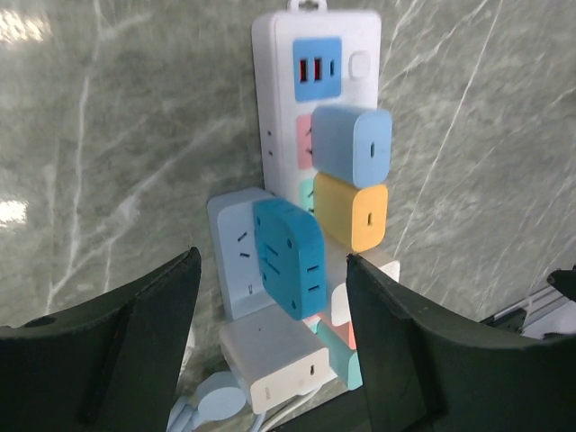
Input: Is the yellow plug @ (351,213) still farther away than 3 centimetres along the line the tool tip is pointing? (yes/no)
Output: Yes
Input: whats the distance gripper tips -> the white plug @ (276,359)
Output: 9.4 centimetres
Input: Side of the yellow plug @ (351,213) with respect to the end effector: left or right?
Output: Right
Input: Is the gripper currently to the right of the socket @ (230,215), so that it must move left? (yes/no)
Output: Yes
